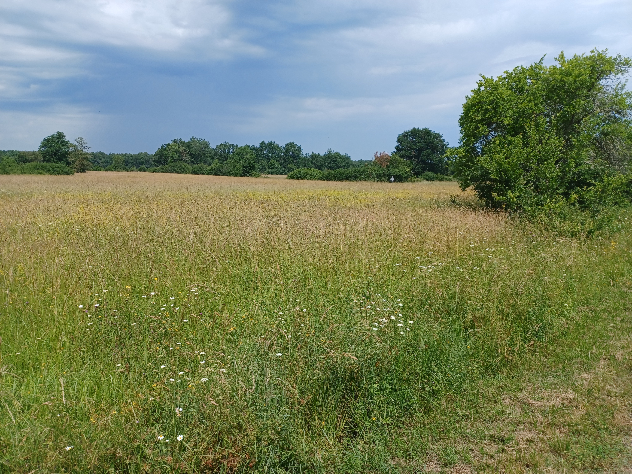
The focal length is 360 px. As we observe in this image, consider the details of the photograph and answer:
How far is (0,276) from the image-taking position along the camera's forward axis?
4617mm

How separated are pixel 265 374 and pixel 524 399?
7.76 ft

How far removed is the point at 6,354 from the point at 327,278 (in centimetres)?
363

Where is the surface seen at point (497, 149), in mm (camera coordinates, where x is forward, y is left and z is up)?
(10484, -5347, 2593)

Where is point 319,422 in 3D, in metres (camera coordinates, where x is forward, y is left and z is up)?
(2.82, -0.02, -1.47)

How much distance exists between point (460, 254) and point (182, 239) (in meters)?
5.11

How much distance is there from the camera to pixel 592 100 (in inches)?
403

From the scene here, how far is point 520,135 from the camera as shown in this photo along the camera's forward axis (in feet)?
33.4

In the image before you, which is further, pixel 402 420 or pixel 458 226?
pixel 458 226

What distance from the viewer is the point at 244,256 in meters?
6.03

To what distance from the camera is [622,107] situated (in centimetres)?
1012

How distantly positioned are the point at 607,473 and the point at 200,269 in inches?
194

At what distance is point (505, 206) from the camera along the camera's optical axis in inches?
472

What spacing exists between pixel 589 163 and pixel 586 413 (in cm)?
957

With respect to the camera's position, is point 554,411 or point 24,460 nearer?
point 24,460

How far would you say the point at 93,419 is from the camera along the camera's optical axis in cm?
240

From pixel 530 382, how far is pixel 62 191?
22233mm

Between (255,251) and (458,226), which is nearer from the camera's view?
(255,251)

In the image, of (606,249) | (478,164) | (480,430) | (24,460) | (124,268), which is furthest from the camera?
(478,164)

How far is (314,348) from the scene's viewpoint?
11.0 ft

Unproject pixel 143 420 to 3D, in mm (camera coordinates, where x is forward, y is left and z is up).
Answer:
(2471, 1196, -1272)

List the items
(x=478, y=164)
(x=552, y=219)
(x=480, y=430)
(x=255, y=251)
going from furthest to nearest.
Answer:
(x=478, y=164) > (x=552, y=219) > (x=255, y=251) > (x=480, y=430)

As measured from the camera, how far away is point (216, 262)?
216 inches
